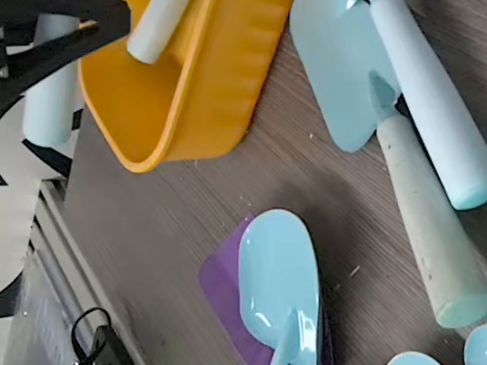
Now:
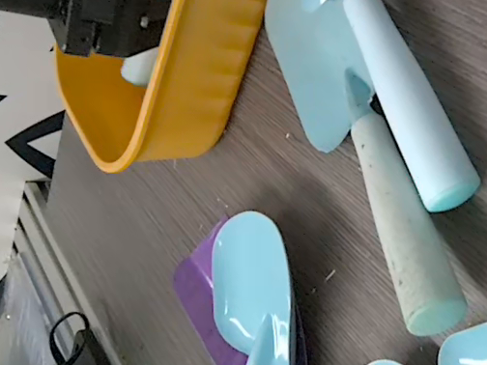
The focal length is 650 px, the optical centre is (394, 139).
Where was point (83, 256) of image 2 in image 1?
[102, 254]
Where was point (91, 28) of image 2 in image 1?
moved
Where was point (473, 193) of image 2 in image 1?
out of view
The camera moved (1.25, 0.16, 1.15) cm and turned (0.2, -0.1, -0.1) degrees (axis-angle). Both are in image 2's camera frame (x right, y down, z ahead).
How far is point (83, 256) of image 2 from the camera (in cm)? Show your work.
In image 1: (102, 254)
Lens distortion: small, but non-square pixels can throw off triangulation
Depth ≈ 58.9 cm
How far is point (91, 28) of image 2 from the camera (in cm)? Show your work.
In image 1: it moved, so can't triangulate
Depth ≈ 33.4 cm
